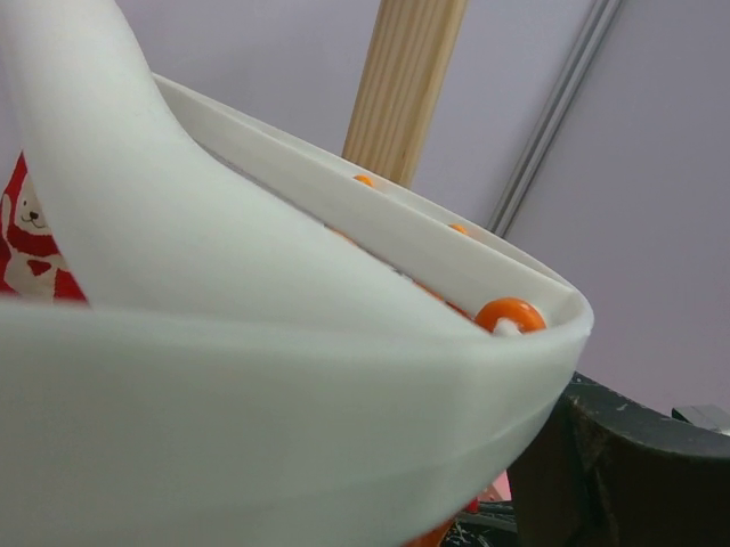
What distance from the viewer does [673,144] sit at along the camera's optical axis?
2.146ft

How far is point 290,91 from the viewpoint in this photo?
20.69 inches

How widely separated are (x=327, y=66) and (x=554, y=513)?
51.9 centimetres

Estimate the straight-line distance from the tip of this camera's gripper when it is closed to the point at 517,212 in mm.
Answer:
753

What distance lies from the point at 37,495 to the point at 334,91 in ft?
1.798

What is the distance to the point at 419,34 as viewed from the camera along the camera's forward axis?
262 mm

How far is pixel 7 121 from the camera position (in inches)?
15.82

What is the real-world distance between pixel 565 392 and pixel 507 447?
17 millimetres

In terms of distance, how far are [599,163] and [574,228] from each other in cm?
10.6

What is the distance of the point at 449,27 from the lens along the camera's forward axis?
0.257 meters

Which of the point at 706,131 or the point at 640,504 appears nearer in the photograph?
the point at 640,504

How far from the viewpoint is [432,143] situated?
0.685 m

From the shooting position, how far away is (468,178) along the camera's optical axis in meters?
0.768

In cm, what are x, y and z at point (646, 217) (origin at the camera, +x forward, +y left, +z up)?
(68.7, -40.5, 8.1)

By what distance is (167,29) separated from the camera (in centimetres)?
44.0

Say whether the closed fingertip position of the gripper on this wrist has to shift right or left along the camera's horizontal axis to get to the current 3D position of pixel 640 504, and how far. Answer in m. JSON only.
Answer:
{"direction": "right", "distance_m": 0.028}

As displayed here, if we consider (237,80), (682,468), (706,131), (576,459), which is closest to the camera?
(682,468)

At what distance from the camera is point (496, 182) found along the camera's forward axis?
81.5cm

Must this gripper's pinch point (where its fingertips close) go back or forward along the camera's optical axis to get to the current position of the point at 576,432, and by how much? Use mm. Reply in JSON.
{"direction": "back", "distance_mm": 67}

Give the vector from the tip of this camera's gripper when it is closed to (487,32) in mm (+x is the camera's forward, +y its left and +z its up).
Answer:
(479, -152, 332)

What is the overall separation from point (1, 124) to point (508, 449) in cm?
47.0

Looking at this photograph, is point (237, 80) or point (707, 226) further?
point (707, 226)

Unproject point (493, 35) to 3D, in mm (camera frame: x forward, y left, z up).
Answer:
(636, -169, 312)

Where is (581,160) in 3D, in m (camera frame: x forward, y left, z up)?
(0.755, -0.339, 0.178)

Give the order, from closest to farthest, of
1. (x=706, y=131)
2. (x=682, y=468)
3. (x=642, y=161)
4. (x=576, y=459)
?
(x=682, y=468), (x=576, y=459), (x=706, y=131), (x=642, y=161)

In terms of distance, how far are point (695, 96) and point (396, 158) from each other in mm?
568

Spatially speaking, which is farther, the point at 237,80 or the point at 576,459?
the point at 237,80
